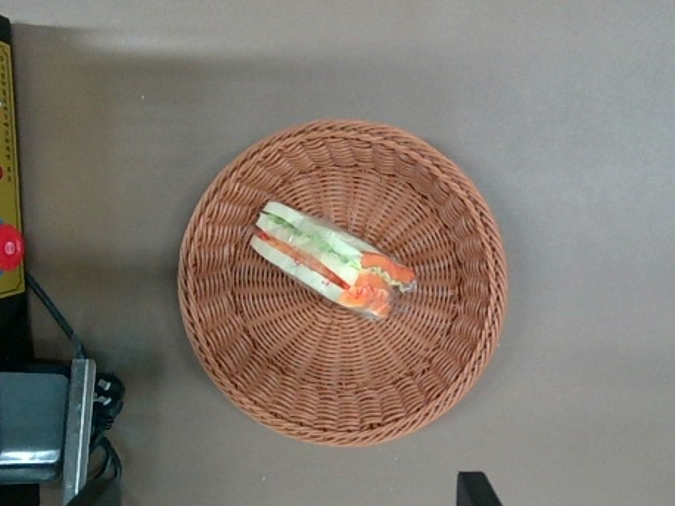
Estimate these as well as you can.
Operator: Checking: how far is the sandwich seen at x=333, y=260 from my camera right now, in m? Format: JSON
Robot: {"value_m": 0.445}
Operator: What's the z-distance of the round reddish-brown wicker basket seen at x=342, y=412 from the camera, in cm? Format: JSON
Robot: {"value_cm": 54.5}
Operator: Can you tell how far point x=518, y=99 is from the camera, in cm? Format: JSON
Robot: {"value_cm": 53.1}
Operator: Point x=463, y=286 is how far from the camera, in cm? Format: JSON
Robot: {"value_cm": 53.4}
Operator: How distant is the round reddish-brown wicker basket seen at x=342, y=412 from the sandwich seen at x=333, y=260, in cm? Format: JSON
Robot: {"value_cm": 17.8}
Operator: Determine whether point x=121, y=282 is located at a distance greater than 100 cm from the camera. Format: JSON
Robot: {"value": false}
